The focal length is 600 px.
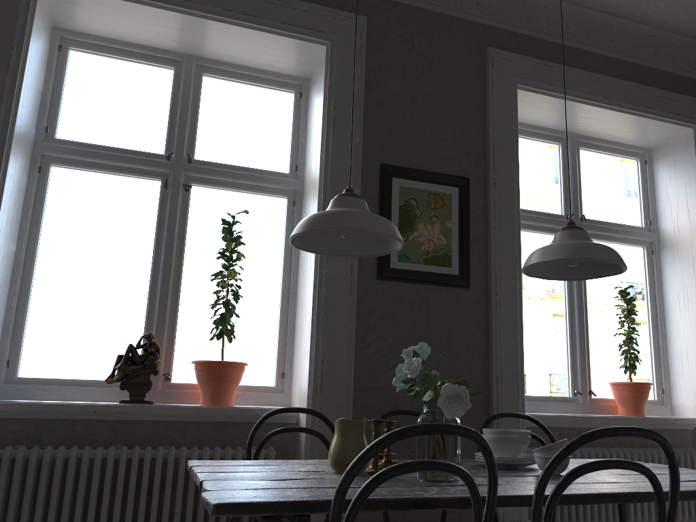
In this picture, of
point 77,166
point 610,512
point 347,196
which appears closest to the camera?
point 347,196

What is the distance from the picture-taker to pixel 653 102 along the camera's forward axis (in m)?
3.87

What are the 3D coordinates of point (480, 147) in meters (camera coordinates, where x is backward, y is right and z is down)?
(-3.38, 0.60, -0.64)

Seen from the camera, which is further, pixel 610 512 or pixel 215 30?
pixel 610 512

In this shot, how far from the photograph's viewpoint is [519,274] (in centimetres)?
327

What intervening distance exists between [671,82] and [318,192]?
2.61 metres

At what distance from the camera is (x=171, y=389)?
2.95 m

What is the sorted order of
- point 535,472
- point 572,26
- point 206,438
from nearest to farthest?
point 535,472 → point 206,438 → point 572,26

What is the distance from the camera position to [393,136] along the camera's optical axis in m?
3.20

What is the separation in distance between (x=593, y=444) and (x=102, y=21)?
3502mm

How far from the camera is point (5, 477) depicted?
2414 millimetres

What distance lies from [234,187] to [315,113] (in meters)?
0.59

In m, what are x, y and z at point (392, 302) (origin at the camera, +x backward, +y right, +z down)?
(-3.01, 0.09, 0.21)

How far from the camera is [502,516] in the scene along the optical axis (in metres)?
2.95

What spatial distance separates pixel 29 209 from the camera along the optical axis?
2.88 metres

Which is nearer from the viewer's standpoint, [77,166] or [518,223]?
[77,166]

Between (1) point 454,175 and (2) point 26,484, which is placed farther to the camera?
(1) point 454,175

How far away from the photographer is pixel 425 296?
3079 mm

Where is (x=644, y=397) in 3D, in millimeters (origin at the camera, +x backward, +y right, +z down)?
(-3627, 1631, 825)

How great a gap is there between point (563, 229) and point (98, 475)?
7.04ft

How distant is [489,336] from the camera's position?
3.15 meters

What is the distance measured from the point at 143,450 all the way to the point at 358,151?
5.68 feet

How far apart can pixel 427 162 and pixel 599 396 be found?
599 centimetres
